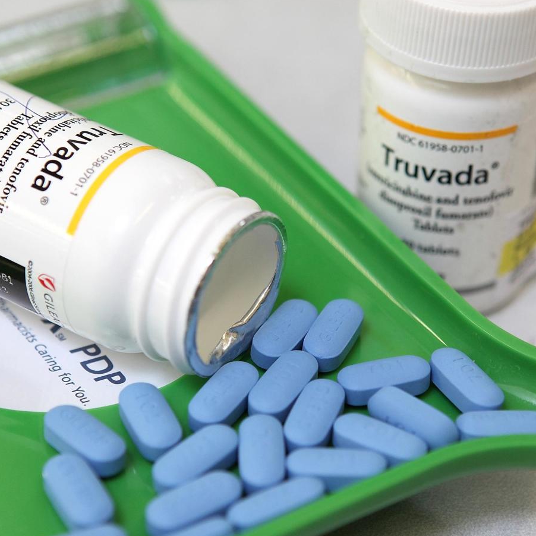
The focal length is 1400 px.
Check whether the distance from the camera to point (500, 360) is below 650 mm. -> yep
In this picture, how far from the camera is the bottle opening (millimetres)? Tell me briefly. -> Looks like 271 mm.
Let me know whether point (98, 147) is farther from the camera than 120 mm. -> yep
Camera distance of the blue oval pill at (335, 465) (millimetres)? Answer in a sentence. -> It's 246 mm away.
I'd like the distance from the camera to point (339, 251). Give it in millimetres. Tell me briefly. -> Roughly 298 mm from the viewpoint.
